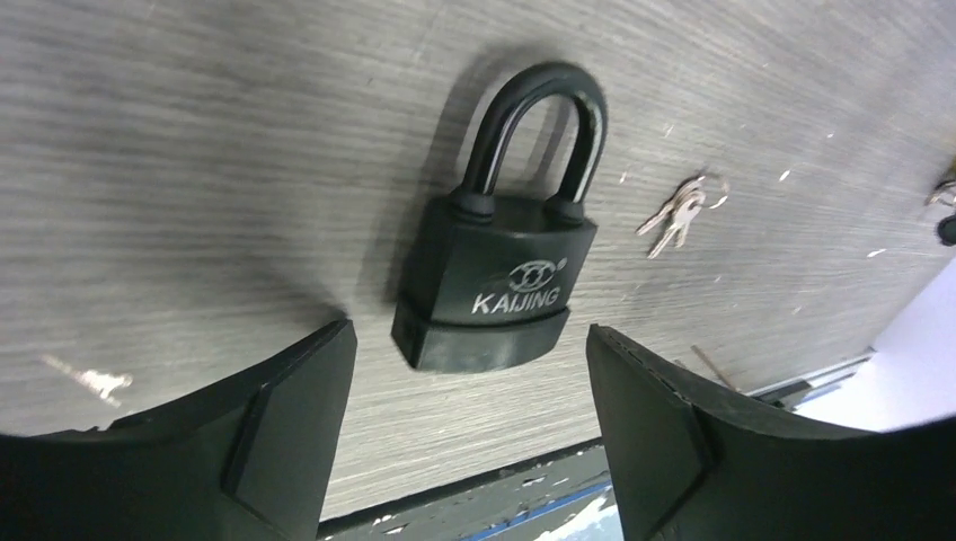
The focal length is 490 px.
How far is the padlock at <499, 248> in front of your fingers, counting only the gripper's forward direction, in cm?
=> 0.5 centimeters
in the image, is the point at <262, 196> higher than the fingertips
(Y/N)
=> Y
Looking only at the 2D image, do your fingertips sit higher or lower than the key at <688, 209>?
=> lower
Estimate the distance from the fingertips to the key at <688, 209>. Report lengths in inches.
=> 4.5 inches
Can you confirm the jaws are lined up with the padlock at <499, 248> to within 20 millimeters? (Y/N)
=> N
